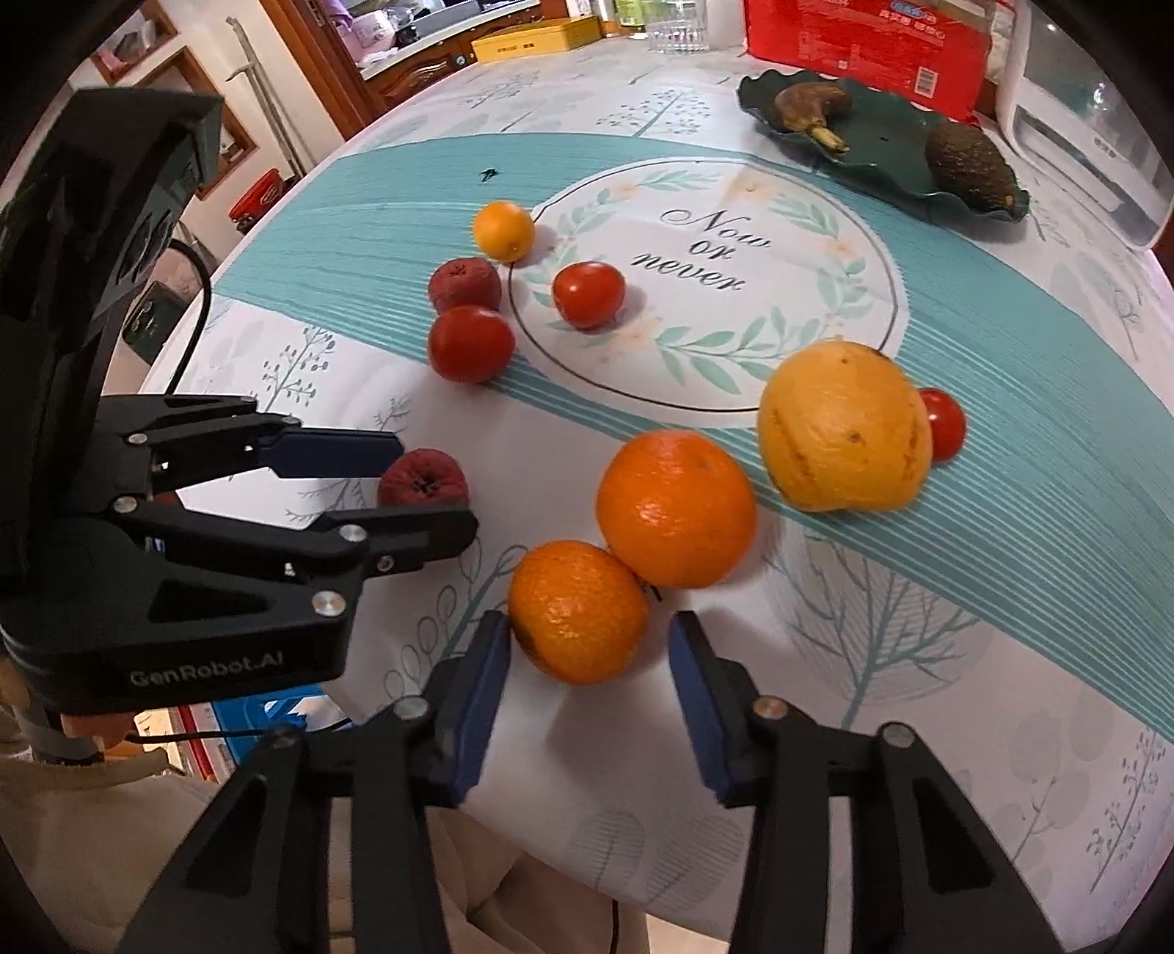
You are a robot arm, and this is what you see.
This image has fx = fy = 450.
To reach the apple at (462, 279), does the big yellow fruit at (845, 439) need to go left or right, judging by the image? left
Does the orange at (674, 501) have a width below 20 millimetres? no
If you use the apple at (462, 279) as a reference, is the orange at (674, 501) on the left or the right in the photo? right
